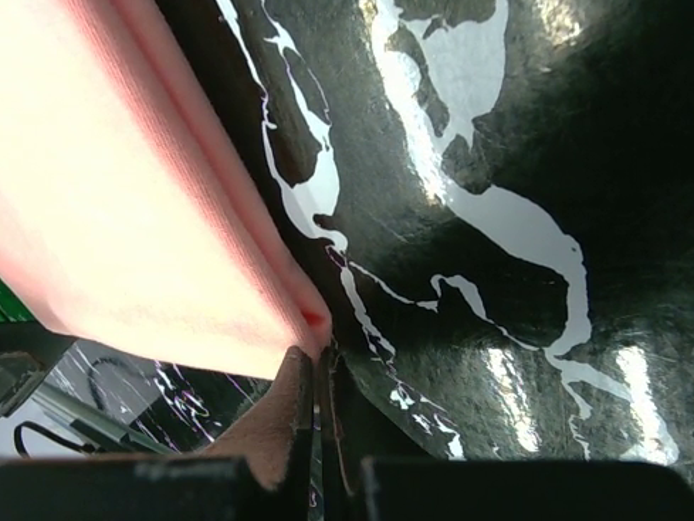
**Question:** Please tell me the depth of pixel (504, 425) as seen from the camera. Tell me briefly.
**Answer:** Pixel (504, 425) sits 0.127 metres from the camera.

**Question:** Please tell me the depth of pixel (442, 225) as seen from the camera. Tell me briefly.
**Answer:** Pixel (442, 225) sits 0.103 metres from the camera.

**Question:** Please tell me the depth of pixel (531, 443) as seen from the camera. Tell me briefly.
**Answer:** Pixel (531, 443) sits 0.125 metres from the camera.

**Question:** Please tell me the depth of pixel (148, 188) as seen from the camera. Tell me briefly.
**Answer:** Pixel (148, 188) sits 0.132 metres from the camera.

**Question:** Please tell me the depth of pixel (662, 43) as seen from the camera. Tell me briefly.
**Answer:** Pixel (662, 43) sits 0.066 metres from the camera.

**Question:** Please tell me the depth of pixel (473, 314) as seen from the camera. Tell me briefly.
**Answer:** Pixel (473, 314) sits 0.112 metres from the camera.

